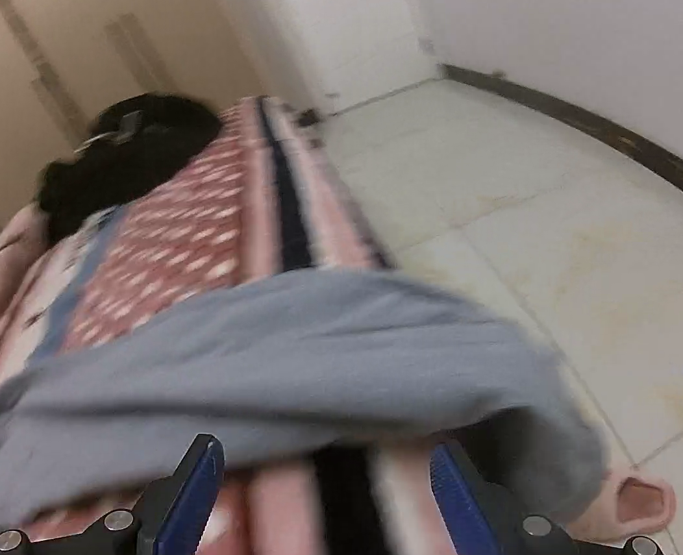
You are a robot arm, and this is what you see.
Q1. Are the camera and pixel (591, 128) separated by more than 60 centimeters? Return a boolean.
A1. True

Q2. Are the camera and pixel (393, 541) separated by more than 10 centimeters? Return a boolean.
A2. True

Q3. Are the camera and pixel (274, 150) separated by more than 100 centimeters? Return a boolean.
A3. False

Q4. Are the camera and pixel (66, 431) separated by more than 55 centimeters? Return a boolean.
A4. False

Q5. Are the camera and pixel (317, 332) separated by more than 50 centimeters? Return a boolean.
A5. False

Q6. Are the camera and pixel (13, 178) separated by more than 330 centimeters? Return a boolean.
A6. False

